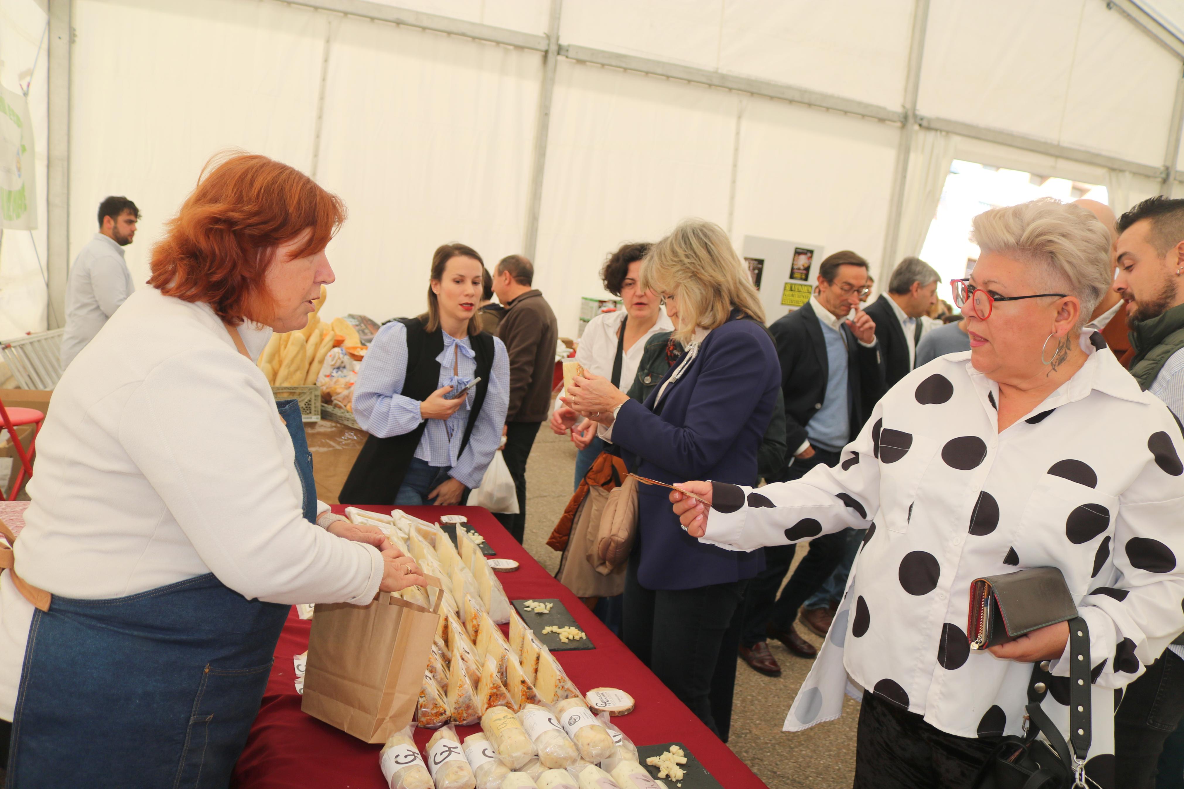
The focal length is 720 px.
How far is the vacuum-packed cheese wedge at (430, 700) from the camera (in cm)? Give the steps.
Endpoints: (428, 673), (419, 726)
Real size ≈ 10.0 cm
Apparent size = √((428 − 419)² + (726 − 673)²) = 54 px
Distance from the camera = focal length × real size / apparent size = 720 × 10.0 / 54 = 133.3 cm
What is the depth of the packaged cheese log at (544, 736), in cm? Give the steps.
Endpoints: (532, 704), (565, 768)
Real size ≈ 12.2 cm
Apparent size = √((565 − 532)² + (768 − 704)²) = 72 px
Distance from the camera = focal length × real size / apparent size = 720 × 12.2 / 72 = 122.0 cm
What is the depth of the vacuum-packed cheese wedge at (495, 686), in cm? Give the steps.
Endpoints: (487, 654), (512, 710)
Real size ≈ 11.7 cm
Apparent size = √((512 − 487)² + (710 − 654)²) = 61 px
Distance from the camera = focal length × real size / apparent size = 720 × 11.7 / 61 = 138.1 cm
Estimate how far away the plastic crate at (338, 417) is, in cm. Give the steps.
Endpoints: (320, 414), (360, 426)
Real size ≈ 24.2 cm
Apparent size = √((360 − 320)² + (426 − 414)²) = 42 px
Distance from the camera = focal length × real size / apparent size = 720 × 24.2 / 42 = 414.9 cm
